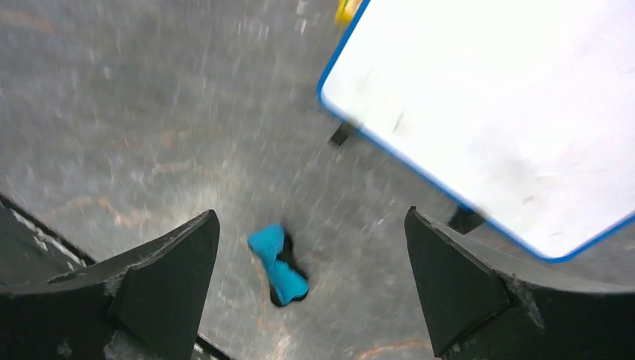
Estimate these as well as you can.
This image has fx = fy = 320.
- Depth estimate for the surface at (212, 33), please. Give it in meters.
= 0.36
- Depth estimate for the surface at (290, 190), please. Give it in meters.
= 0.34
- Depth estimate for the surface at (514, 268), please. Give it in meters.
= 0.08
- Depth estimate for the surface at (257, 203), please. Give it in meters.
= 0.33
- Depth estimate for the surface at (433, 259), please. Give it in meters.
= 0.12
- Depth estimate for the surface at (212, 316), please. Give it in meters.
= 0.32
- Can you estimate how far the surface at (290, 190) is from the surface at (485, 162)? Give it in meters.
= 0.19
